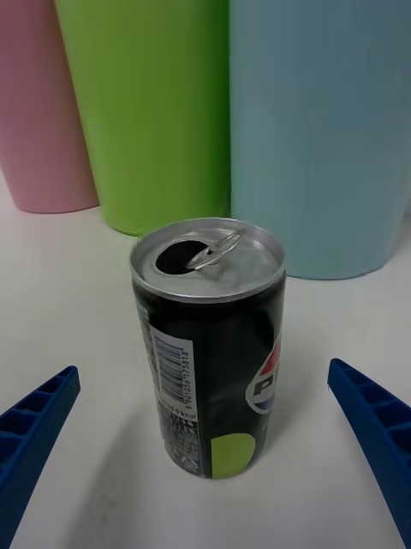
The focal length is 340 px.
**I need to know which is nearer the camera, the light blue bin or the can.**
The can

